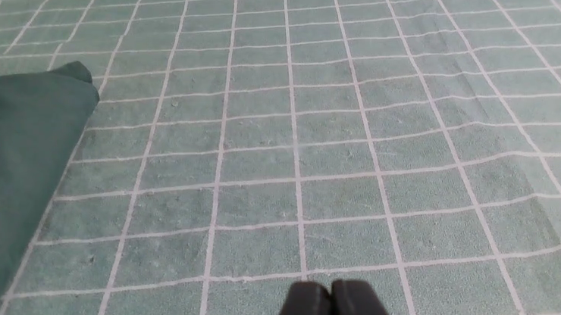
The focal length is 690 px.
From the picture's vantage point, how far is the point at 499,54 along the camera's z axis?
52.1cm

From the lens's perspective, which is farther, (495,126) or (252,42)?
(252,42)

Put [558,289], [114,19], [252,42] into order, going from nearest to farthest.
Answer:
[558,289] → [252,42] → [114,19]

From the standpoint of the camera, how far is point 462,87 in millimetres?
484

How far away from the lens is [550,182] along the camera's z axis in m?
0.382

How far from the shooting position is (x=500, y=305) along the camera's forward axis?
0.309 metres

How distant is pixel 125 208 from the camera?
0.395m

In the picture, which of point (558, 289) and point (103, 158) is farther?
point (103, 158)

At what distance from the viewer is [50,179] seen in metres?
0.395

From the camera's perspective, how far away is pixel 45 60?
22.69 inches

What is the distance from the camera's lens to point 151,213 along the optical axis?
389 millimetres

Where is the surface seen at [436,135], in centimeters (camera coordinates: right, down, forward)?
(9.9, -1.4, 43.4)

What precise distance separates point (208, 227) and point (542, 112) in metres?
0.233

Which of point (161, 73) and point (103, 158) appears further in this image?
point (161, 73)

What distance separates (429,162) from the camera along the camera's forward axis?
40.8cm

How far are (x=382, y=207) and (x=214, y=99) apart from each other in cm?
17.5

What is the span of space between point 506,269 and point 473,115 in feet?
0.486

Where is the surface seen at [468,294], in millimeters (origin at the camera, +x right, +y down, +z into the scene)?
(87, 64, 316)

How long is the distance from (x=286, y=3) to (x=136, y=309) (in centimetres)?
39.6

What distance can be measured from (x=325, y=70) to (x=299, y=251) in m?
0.208

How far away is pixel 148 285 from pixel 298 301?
0.816 ft

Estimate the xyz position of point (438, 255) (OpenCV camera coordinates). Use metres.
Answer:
(0.079, 0.049, 0.341)

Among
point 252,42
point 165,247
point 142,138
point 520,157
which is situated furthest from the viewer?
point 252,42
